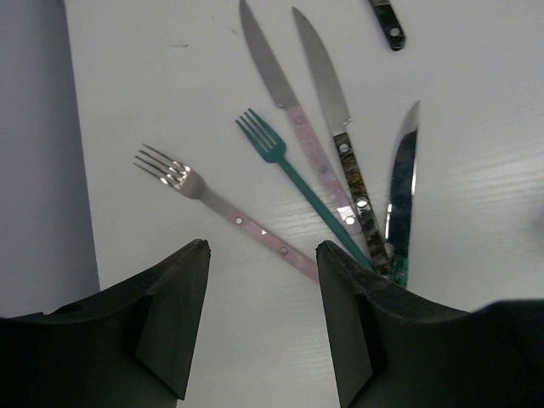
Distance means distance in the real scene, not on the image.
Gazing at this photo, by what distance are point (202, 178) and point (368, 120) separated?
151mm

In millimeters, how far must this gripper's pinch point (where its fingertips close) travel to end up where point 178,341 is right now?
56

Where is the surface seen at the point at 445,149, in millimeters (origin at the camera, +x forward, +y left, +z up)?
(249, -129, 45)

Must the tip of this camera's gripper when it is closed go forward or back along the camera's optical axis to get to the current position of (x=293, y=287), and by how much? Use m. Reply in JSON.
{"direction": "forward", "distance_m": 0.126}

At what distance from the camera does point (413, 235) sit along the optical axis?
252 millimetres

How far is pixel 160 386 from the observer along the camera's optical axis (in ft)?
0.296

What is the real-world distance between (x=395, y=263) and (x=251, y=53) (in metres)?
0.216

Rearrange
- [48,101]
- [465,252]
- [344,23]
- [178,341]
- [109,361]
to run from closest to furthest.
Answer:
[109,361], [178,341], [465,252], [344,23], [48,101]

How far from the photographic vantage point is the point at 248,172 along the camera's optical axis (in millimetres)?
290

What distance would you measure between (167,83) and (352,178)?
197 millimetres

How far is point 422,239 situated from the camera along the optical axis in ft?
0.823

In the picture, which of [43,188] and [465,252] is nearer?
[465,252]

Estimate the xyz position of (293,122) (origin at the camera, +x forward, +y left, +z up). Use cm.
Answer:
(27.6, -1.6, 7.1)

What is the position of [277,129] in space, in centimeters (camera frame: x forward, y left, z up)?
(28.5, -0.3, 6.8)

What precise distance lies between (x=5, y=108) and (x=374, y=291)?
1.204ft

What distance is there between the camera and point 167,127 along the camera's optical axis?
1.031ft

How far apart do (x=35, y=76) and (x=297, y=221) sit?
0.308 meters

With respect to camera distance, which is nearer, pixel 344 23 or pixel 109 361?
pixel 109 361

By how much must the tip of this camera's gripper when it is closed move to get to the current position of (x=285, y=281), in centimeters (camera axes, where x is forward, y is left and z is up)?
(12.8, -1.5, -4.5)

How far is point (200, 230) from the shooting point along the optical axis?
0.300m

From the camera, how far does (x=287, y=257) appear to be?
0.890 feet

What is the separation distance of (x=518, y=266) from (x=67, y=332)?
275 millimetres

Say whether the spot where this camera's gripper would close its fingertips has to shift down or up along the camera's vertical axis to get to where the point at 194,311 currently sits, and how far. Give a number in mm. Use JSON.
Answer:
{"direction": "down", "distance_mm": 23}

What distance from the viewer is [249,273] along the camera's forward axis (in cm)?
28.6

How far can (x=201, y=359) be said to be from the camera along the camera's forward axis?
0.969 feet

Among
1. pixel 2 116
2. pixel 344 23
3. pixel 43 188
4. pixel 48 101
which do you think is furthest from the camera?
pixel 48 101

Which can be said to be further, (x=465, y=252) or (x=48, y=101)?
(x=48, y=101)
